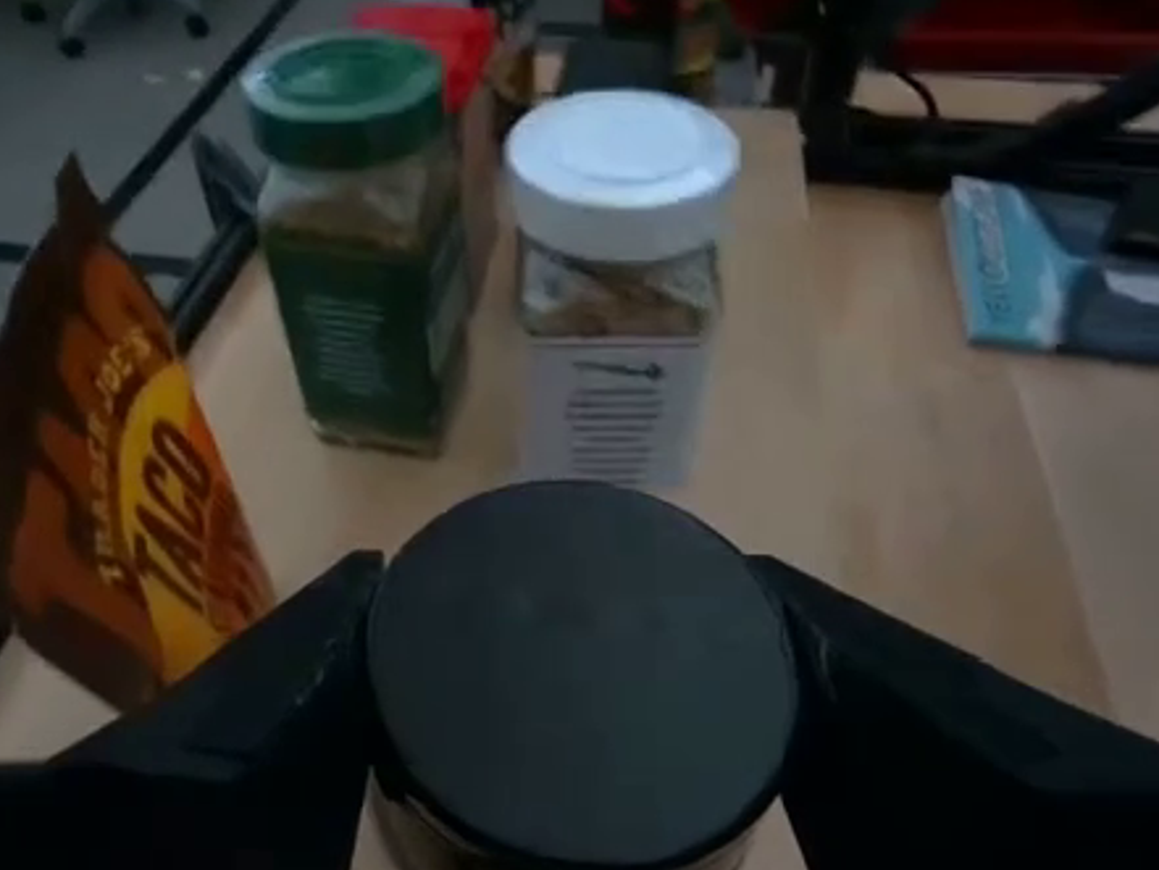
Operator: If the rule is 'grab the black lid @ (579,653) unless it is farther from the camera than the white-lidded jar @ (621,153)', should the black lid be grabbed?
Robot: Yes
Operator: Suppose wrapping paper unrolled sideways across the frame reached the black lid first and the green-lidded jar @ (363,232) second. Which edge, right or left, did it start at?
Robot: Right
Operator: Is a left pan the correct fix for the green-lidded jar @ (363,232) being off-centre?
Robot: Yes
Operator: After exchanging the positions of the white-lidded jar @ (621,153) and the black lid, would the camera see the black lid as the nearer of the two?
Robot: No
Operator: If I'm facing the camera, should I look to my left or right of the orange packet @ (82,532) to find the white-lidded jar @ (621,153)?
Robot: Left
Operator: If the screen darkens row by row starting at the top, which of the green-lidded jar @ (363,232) or the black lid goes dark first?
Robot: The green-lidded jar
